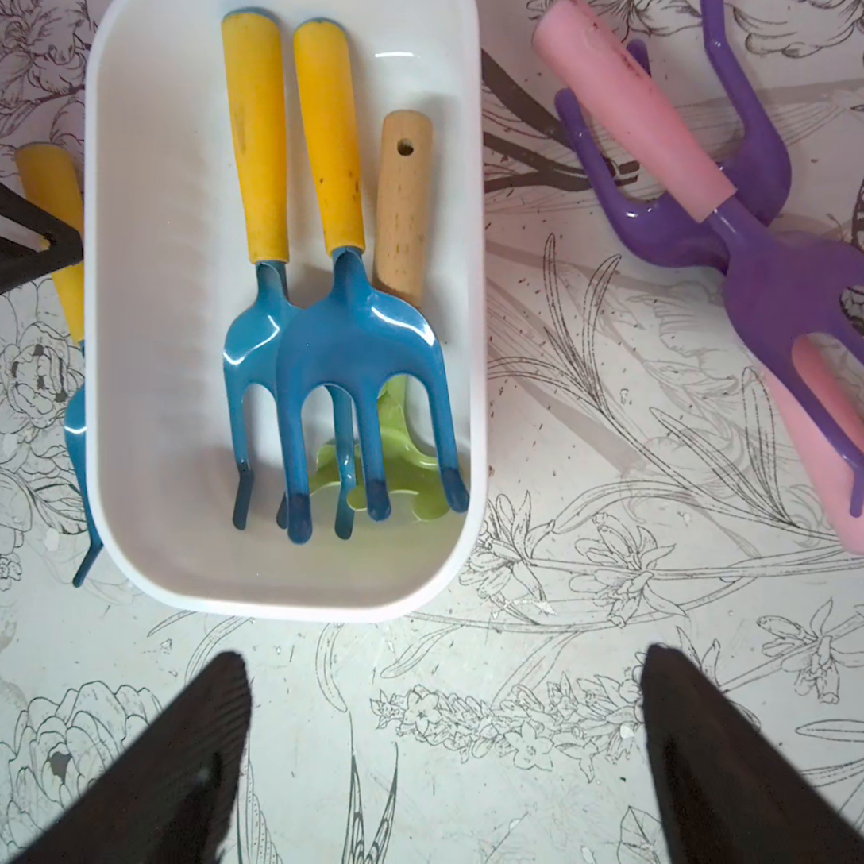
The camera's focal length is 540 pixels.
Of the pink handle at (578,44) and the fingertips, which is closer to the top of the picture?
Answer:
the pink handle at (578,44)
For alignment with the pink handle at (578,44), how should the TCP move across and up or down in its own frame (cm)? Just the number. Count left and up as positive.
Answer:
-5.0, 10.3
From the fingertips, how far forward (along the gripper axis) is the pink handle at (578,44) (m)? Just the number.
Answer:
0.180
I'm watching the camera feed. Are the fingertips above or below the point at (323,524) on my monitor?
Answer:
below
